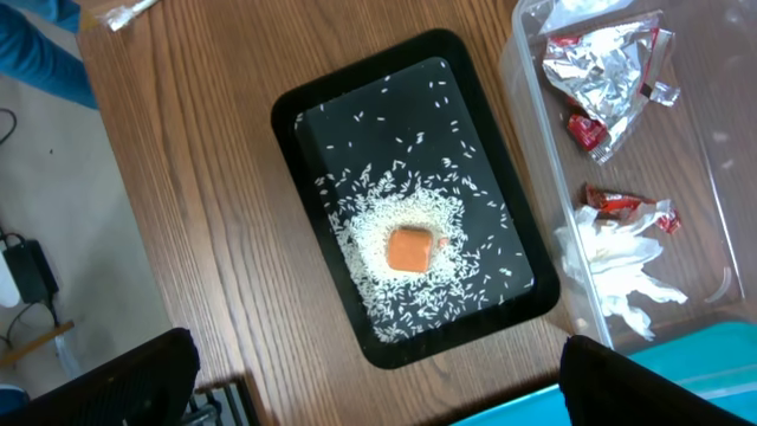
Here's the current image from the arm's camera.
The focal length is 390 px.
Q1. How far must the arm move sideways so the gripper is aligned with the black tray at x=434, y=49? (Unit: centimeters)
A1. 5.3 to the right

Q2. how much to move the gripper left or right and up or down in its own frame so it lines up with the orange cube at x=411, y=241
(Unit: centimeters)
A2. 2.9 to the right, 10.7 down

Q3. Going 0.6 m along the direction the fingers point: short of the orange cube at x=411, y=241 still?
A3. no

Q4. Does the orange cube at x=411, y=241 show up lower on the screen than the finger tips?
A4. no

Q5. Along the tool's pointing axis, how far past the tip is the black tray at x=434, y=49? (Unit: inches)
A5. 13.0

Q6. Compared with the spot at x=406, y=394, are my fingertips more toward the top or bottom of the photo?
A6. top

